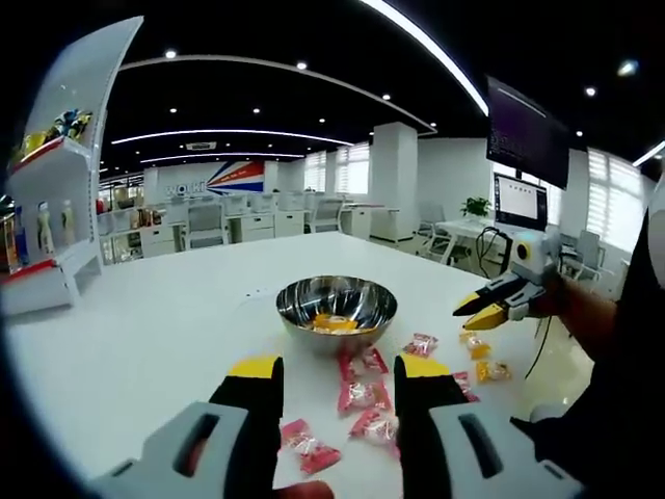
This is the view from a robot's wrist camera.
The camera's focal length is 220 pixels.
Please report the distance between the lens and the point at (214,293).

around 52.1 cm

Report the point-to-point distance between the point at (353,391) and the point at (214,293).

around 45.7 cm

which of the steel bowl at (336,310) and the point at (285,239) does the camera see from farther away

the point at (285,239)

Order the point at (320,411) and the point at (261,198) by distance to the camera: which is closest?

the point at (320,411)

Find the distance between the point at (440,136) and the camera.

around 429.3 cm

Say which is more distant from the camera: the point at (353,391) or the point at (205,331).

the point at (205,331)

